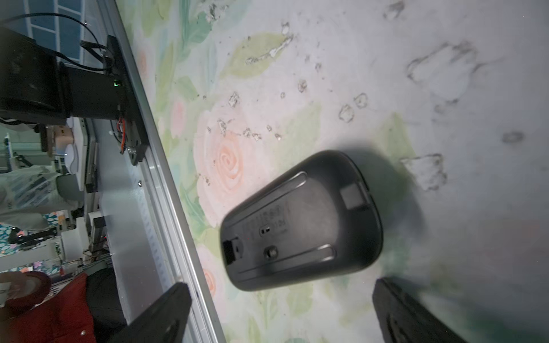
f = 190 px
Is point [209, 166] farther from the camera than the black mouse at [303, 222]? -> Yes
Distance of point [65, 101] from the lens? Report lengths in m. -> I'd estimate 0.261 meters.
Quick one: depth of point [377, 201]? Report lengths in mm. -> Depth: 91 millimeters.
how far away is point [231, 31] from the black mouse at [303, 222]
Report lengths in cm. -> Approximately 13.8 centimeters.
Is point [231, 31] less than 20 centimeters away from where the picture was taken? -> Yes
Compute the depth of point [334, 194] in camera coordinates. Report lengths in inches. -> About 3.2 inches.
